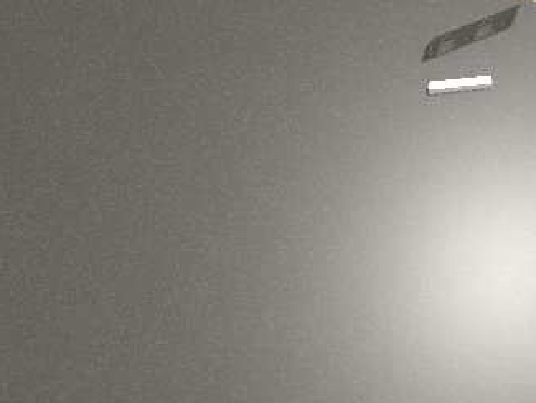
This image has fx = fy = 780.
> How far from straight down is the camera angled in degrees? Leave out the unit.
23
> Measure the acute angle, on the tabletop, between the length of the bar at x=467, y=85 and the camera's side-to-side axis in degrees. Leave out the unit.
5
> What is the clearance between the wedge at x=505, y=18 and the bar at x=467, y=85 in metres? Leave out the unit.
0.047
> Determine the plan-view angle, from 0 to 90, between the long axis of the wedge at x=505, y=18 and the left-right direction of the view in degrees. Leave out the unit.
22
